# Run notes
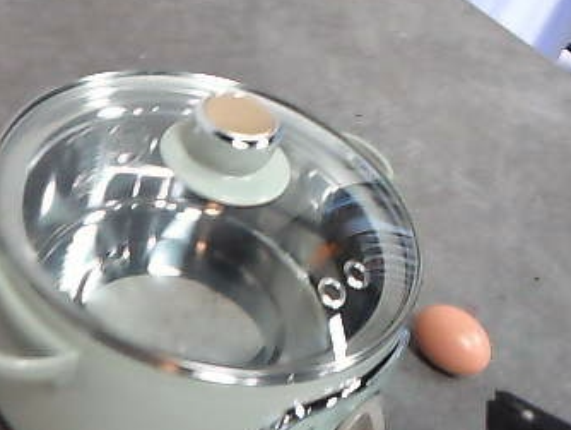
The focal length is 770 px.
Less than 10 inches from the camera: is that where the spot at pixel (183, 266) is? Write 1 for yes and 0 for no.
0
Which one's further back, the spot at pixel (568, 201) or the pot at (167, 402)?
The spot at pixel (568, 201)
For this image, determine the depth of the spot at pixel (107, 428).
14.1 inches
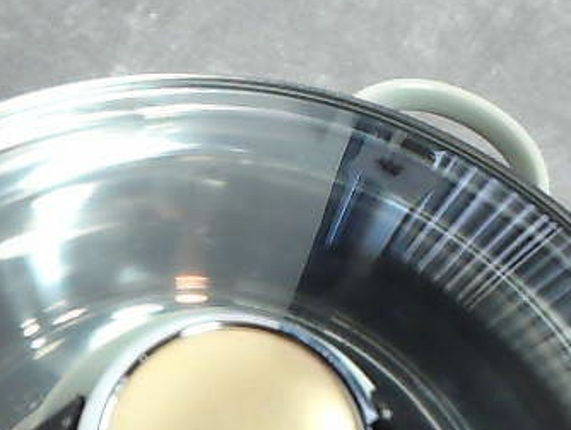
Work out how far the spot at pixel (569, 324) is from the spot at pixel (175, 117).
4.7 inches
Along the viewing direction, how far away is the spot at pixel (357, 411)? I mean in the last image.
4.3 inches
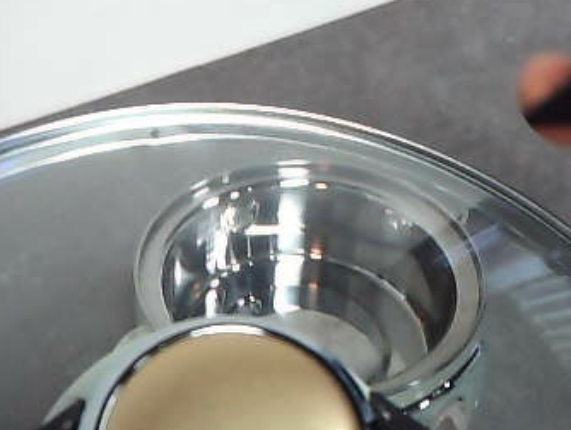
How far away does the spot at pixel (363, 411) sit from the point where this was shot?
4.4 inches
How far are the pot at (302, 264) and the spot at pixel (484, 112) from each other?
17.4 inches
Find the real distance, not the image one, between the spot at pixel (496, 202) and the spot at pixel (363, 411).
5.4 inches
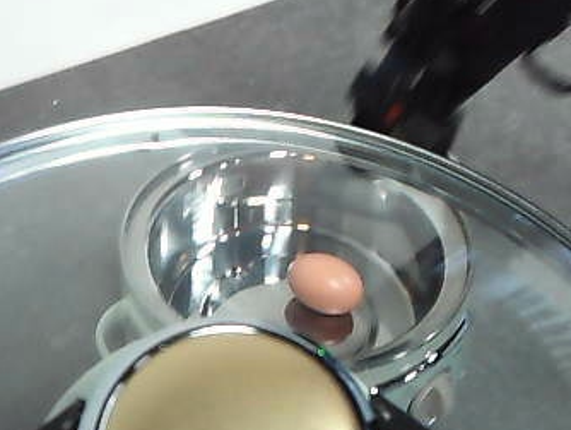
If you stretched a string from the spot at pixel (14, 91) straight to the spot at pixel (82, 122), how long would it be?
27.6 inches
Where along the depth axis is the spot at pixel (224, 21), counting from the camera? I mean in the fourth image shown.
38.8 inches
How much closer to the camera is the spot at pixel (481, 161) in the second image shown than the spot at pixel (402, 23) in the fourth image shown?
8.6 inches
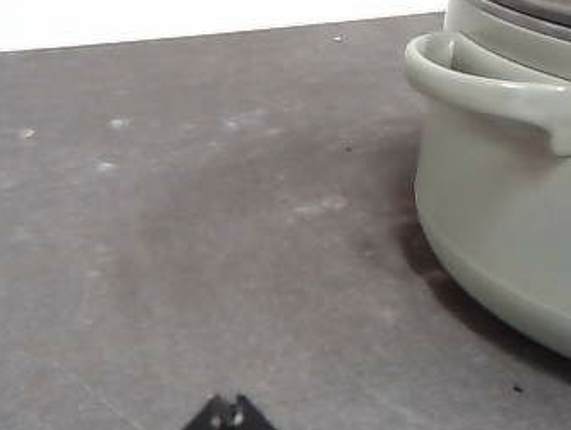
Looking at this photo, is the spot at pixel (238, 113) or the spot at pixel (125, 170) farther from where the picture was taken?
The spot at pixel (238, 113)
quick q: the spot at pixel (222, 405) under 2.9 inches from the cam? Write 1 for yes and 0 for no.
0
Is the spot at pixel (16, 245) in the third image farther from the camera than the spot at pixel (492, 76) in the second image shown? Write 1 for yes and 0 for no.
1
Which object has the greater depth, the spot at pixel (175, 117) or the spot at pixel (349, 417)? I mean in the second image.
The spot at pixel (175, 117)
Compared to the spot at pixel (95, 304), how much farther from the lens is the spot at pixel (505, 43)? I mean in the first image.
22.3 inches
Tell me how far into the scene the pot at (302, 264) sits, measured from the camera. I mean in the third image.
21.9 inches
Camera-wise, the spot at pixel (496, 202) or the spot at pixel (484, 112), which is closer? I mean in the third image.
The spot at pixel (496, 202)
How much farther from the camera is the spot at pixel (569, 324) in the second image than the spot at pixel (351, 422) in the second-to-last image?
3.8 inches
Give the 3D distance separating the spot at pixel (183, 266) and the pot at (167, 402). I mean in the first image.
7.5 inches
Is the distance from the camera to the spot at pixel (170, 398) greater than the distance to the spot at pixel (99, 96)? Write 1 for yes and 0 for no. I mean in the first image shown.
0
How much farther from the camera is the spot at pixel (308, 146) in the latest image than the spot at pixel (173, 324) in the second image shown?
16.0 inches
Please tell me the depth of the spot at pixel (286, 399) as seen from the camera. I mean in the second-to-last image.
4.2 inches
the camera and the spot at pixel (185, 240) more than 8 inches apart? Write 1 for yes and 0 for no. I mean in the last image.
1
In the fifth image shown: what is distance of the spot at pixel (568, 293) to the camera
11.7 inches
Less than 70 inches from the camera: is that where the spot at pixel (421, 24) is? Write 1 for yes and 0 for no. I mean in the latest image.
1
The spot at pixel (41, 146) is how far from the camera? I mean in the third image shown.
9.0 inches
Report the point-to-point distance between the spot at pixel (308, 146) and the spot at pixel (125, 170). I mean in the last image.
4.8 inches
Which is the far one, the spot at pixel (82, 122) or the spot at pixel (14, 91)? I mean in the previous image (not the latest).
The spot at pixel (14, 91)
